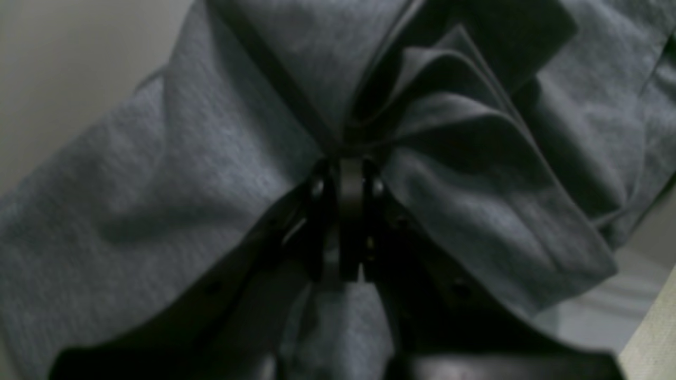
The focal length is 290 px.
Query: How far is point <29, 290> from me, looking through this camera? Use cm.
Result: 10.8 centimetres
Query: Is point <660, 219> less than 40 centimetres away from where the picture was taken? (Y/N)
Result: Y
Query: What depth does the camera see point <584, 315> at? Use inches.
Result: 5.9 inches
